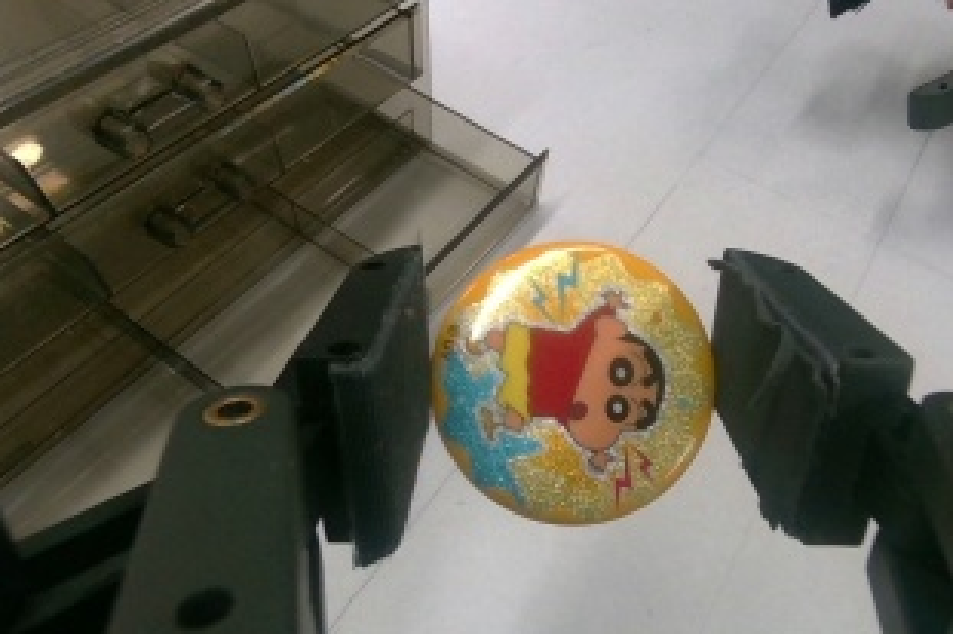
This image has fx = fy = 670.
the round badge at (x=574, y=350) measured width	4 centimetres
